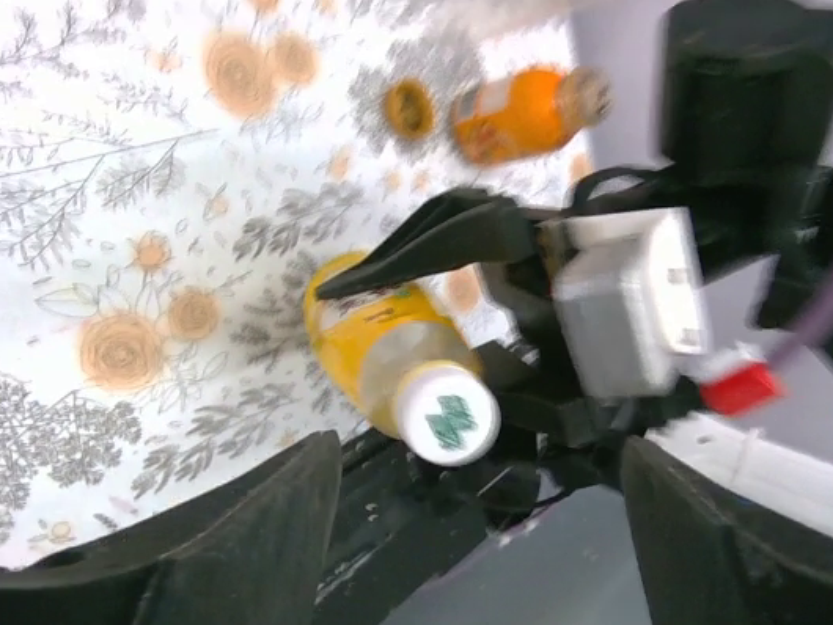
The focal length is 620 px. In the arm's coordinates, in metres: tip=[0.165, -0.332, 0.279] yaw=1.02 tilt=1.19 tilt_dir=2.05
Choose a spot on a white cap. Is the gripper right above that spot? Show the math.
White cap: pixel (447, 418)
Going straight down, the gripper lands at: (92, 423)
Error right in the image ≈ 0.025 m
Error up in the image ≈ 0.007 m
Image right, in the arm's axes = (cos(yaw), sin(yaw)) = (cos(1.02), sin(1.02)) = (0.523, 0.852)
Image up, in the arm's axes = (-sin(yaw), cos(yaw)) = (-0.852, 0.523)
Move = error right * image right + error up * image up = 0.025 * (0.523, 0.852) + 0.007 * (-0.852, 0.523) = (0.007, 0.025) m
Target = tip + move = (0.165, -0.332) + (0.007, 0.025) = (0.172, -0.307) m
Distance to move = sqrt(0.007^2 + 0.025^2) = 0.026 m
Lined up (within 0.02 m)? 0.026 >= 0.02, so no
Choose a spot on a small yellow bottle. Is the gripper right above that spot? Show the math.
Small yellow bottle: pixel (398, 358)
Going straight down, the gripper lands at: (92, 423)
Error right in the image ≈ 0.031 m
Error up in the image ≈ 0.027 m
Image right, in the arm's axes = (cos(yaw), sin(yaw)) = (cos(1.02), sin(1.02)) = (0.523, 0.852)
Image up, in the arm's axes = (-sin(yaw), cos(yaw)) = (-0.852, 0.523)
Move = error right * image right + error up * image up = 0.031 * (0.523, 0.852) + 0.027 * (-0.852, 0.523) = (-0.007, 0.041) m
Target = tip + move = (0.165, -0.332) + (-0.007, 0.041) = (0.158, -0.291) m
Distance to move = sqrt((-0.007)^2 + 0.041^2) = 0.042 m
Lined up (within 0.02 m)? 0.042 >= 0.02, so no
